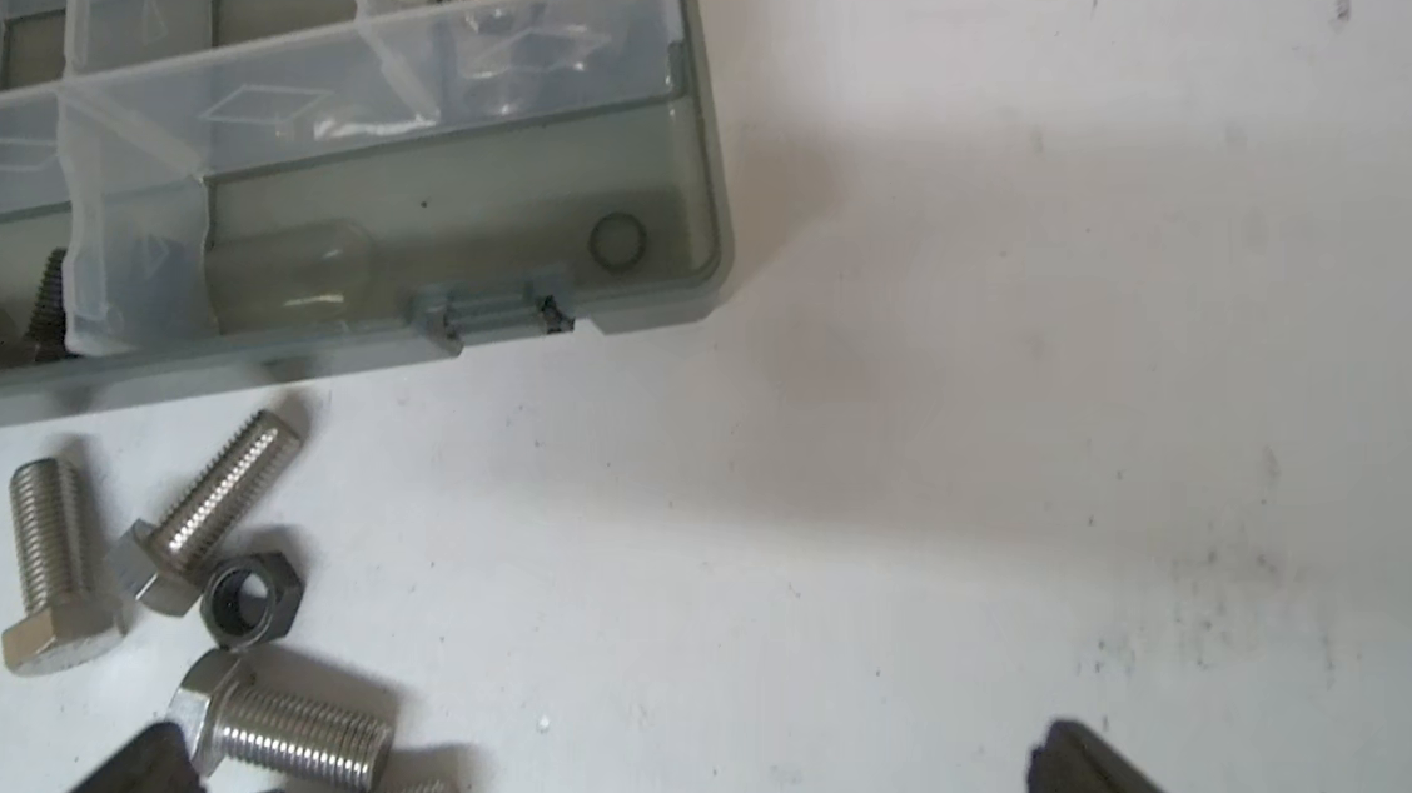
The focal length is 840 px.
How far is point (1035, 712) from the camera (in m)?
0.191
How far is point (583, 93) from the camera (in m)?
0.228
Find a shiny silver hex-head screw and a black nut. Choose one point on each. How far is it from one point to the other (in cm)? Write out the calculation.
Shiny silver hex-head screw: pixel (314, 741), depth ≈ 20.1 cm
Black nut: pixel (255, 584), depth ≈ 22.4 cm
Gap in the image plane ≈ 3.6 cm
Depth gap = 22.4 − 20.1 = 2.3 cm
Straight-line distance = √(gap in the image plane² + depth gap²) = √(3.6² + 2.3²) = 4.3 cm
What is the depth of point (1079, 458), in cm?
20.3
